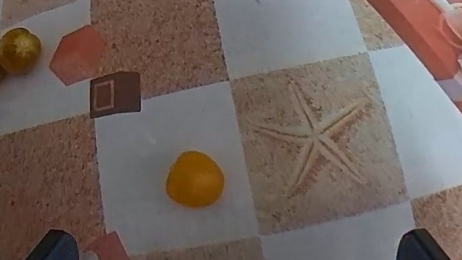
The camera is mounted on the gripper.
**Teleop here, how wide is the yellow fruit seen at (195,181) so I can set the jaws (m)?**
Approximately 0.02 metres.

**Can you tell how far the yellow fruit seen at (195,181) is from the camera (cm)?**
Depth: 14 centimetres.

